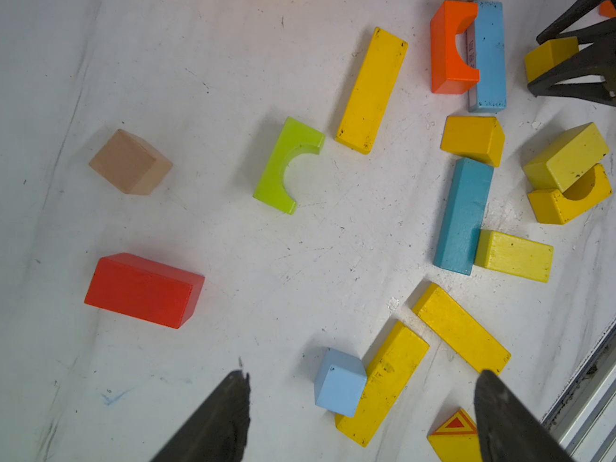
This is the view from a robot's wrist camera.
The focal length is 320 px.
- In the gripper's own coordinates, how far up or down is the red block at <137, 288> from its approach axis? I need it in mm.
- The up/down offset of the red block at <137, 288> from the tool axis, in the end effector's frame, is 50 mm down.
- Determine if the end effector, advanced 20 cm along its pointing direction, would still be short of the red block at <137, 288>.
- No.
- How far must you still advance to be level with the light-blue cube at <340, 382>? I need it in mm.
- In the gripper's forward direction, the gap from the tips to the light-blue cube at <340, 382> measures 89 mm.
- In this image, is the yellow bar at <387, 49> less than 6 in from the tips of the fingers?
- No.
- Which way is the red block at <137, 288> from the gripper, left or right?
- Measured against the claw, the red block at <137, 288> lies left.
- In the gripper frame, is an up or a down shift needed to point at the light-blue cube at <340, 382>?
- To aim directly at the light-blue cube at <340, 382>, the end effector must shift, in its own frame, down.
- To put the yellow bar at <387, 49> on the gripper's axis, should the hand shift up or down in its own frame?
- In the gripper's own frame, the vertical direction toward the yellow bar at <387, 49> is up.
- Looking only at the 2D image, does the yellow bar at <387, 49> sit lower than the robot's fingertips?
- No.
